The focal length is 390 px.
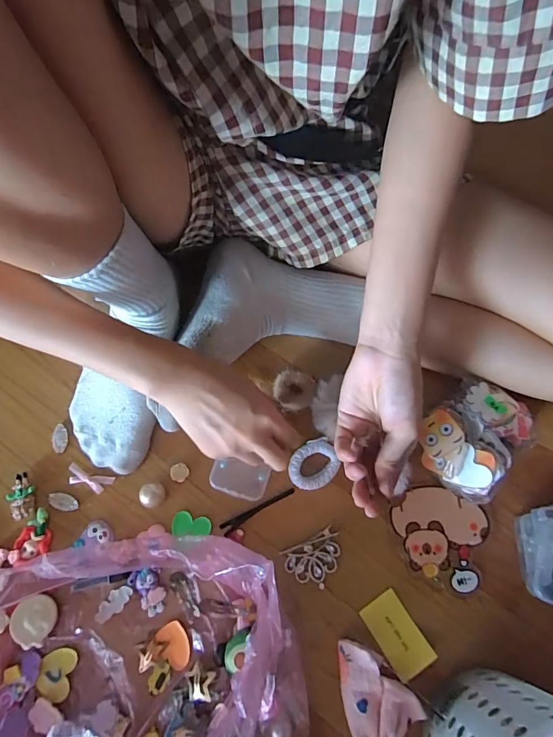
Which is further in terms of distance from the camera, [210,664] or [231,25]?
[210,664]

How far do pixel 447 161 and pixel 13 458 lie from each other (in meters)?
0.472

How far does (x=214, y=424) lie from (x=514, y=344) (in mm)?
283

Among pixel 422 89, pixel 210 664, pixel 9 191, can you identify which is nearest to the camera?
pixel 9 191

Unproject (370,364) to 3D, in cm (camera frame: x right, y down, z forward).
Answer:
(7.6, -0.3, 31.9)

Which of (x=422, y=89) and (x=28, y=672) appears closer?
(x=422, y=89)

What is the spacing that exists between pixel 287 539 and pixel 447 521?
15.6 cm

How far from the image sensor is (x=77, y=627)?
1.109 feet

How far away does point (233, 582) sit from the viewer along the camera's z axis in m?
0.328

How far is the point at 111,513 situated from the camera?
37.9 centimetres

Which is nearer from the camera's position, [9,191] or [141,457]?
[9,191]

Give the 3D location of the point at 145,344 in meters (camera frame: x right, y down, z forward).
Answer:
(-0.104, -0.019, 0.313)

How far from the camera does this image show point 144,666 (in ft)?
1.084

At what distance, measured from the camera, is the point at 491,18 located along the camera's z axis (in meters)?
0.205

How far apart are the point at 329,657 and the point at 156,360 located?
29.3 centimetres

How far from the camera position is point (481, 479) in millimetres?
362

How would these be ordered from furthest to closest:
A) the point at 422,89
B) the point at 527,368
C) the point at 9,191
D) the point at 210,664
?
the point at 527,368
the point at 210,664
the point at 422,89
the point at 9,191

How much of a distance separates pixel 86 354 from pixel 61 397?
15.7cm

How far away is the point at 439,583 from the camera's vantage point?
1.197 ft

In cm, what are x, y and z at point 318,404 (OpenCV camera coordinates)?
(4.3, 3.7, 40.4)

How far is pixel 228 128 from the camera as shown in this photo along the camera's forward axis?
9.83 inches

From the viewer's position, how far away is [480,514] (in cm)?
38.3

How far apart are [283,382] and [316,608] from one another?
0.703 feet
